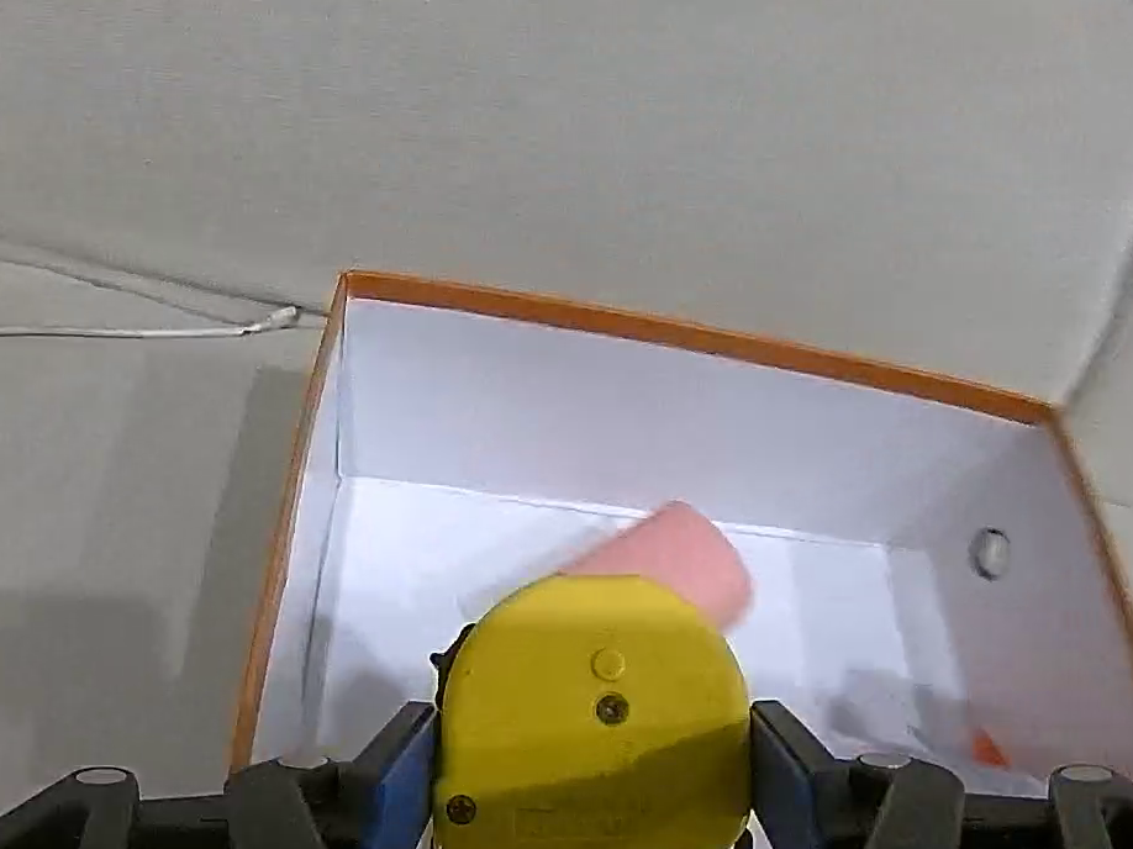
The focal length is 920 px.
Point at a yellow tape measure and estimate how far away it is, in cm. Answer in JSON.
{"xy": [593, 729], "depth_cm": 14.5}
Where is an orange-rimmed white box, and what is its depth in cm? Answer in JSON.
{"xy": [697, 347], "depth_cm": 32.7}
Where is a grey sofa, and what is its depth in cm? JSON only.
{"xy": [414, 51], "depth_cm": 40.6}
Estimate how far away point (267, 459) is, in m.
0.405
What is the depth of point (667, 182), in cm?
45.1
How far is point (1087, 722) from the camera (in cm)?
32.5
